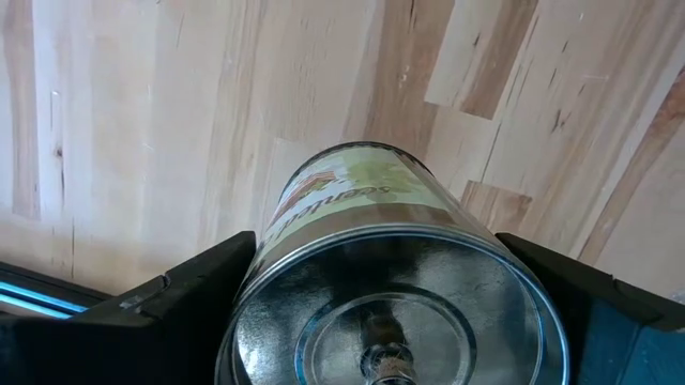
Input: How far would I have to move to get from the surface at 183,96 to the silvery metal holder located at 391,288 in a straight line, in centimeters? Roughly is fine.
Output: 22 cm
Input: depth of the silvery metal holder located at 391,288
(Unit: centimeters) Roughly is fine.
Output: 8 cm
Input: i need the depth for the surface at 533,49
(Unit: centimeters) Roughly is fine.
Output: 20 cm
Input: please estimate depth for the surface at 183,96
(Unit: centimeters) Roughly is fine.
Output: 24 cm
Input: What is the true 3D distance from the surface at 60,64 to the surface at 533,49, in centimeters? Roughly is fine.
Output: 32 cm
